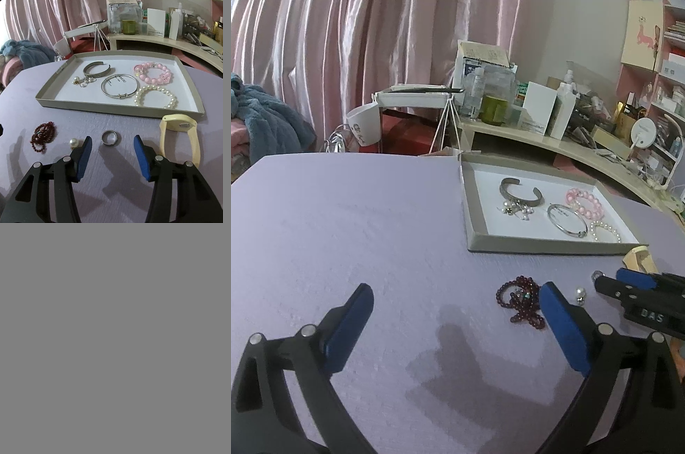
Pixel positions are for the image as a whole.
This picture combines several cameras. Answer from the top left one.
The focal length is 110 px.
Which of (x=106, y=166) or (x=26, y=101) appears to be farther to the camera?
(x=26, y=101)

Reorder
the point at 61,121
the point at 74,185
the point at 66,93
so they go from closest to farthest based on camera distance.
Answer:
the point at 74,185, the point at 61,121, the point at 66,93

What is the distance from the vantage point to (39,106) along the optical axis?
0.641 feet

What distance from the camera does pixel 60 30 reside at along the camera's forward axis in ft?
2.262

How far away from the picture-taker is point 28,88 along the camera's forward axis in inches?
10.24

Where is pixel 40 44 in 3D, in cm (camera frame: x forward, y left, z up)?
(83.0, 83.3, 78.2)

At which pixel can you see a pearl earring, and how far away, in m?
(74, 143), 0.129 m

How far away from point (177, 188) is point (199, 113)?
10.3 cm

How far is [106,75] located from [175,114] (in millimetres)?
165

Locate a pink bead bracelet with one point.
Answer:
(153, 72)

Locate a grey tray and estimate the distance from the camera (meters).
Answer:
[96, 107], 0.149 meters

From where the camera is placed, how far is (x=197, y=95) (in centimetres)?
13.3

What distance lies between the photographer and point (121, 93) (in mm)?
182

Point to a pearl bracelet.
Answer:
[155, 97]

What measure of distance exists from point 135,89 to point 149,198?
0.559ft

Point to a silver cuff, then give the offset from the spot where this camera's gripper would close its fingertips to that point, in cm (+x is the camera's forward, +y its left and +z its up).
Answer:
[96, 70], offset (11.2, 4.0, 13.5)

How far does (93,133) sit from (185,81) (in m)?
0.204

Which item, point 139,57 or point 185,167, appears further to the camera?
point 139,57

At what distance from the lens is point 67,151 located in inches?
5.16

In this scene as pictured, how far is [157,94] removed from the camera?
17.1 cm

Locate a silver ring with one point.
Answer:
(109, 138)

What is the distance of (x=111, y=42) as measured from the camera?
19.29 inches

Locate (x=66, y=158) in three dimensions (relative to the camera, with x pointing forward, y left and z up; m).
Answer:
(0.078, 0.039, -0.039)
